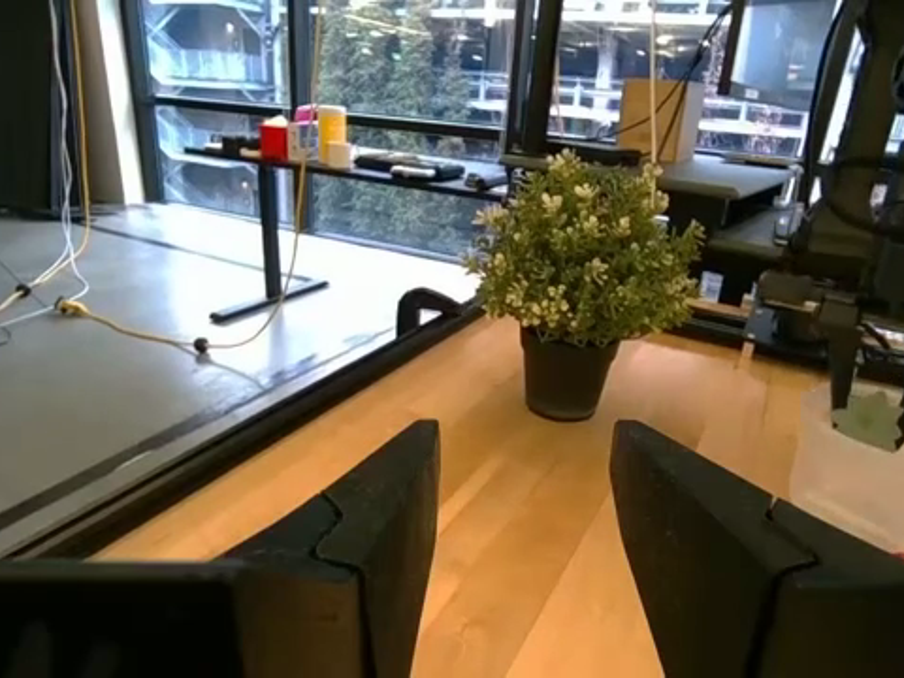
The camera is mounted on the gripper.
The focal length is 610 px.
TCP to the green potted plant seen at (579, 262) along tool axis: 34 cm
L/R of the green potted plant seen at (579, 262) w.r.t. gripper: right
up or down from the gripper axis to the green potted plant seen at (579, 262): down
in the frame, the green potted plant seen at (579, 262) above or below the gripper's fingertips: above
